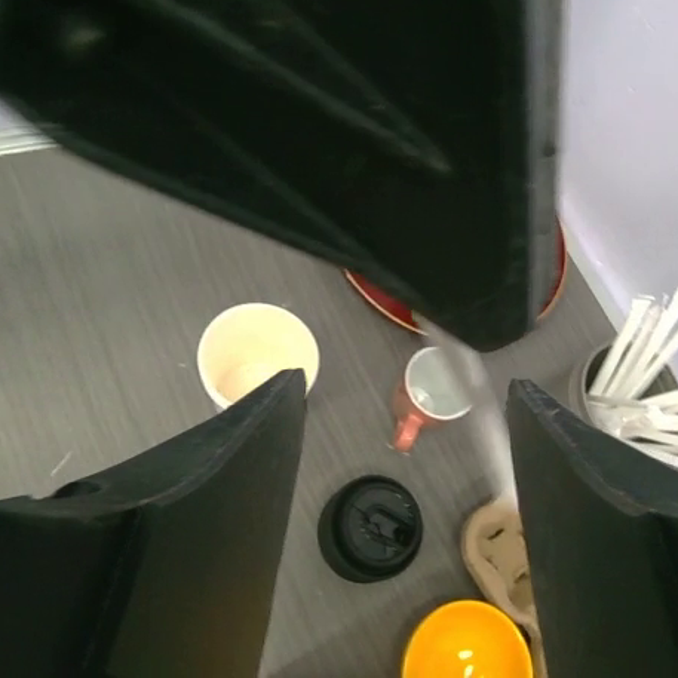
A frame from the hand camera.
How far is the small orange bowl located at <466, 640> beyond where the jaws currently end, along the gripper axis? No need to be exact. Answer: Moving straight along its axis, the tool tip reaches the level of the small orange bowl after 1 inch.
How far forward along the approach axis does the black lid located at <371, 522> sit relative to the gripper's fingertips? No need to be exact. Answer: In the pointing direction, the distance still to close between the jaws and the black lid located at <371, 522> is 4 inches.
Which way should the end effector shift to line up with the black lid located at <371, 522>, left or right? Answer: For alignment with the black lid located at <371, 522>, the direction of travel is left.
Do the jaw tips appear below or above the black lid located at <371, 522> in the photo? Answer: In the photo, the jaw tips are above the black lid located at <371, 522>.
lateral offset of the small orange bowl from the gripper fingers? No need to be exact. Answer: To line the gripper up with the small orange bowl, it needs to move 2 inches right.
